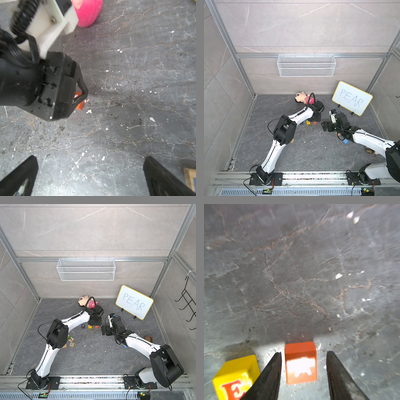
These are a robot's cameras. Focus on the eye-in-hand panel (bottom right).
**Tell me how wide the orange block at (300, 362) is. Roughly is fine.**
29 mm

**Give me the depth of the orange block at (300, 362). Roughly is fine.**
100 mm

